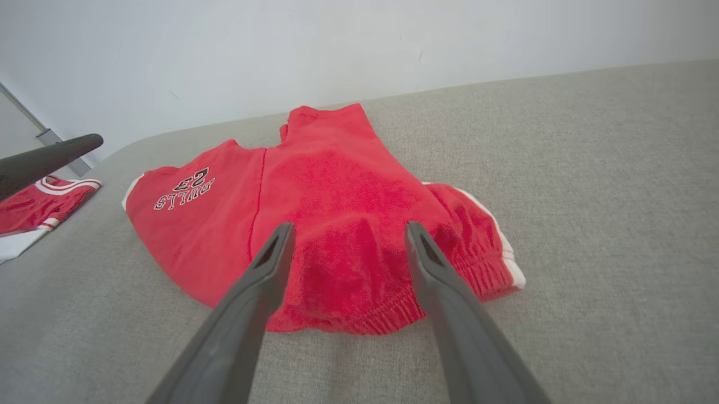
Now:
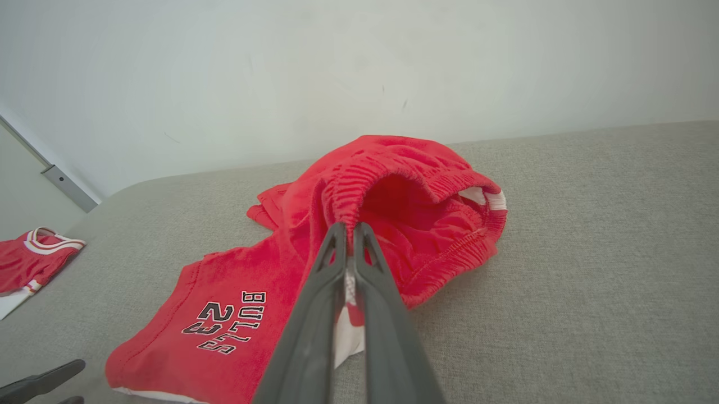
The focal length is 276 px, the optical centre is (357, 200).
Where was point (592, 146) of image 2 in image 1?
[612, 69]
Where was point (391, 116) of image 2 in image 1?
[406, 63]
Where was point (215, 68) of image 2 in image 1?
[225, 13]
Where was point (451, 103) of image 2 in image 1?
[466, 47]
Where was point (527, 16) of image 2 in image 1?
out of view
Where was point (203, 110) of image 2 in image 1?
[211, 61]
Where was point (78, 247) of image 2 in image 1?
[95, 186]
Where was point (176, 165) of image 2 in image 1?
[180, 124]
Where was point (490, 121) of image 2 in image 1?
[503, 66]
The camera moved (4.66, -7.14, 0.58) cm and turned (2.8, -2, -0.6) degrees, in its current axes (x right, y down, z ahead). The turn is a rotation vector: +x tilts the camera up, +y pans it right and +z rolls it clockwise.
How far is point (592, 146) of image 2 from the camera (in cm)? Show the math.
In image 1: (612, 69)
Lens distortion: too large to triangulate
Depth ≈ 28.1 cm
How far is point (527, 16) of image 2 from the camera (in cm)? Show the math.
In image 1: out of view, so can't triangulate
Depth ≈ 35.9 cm
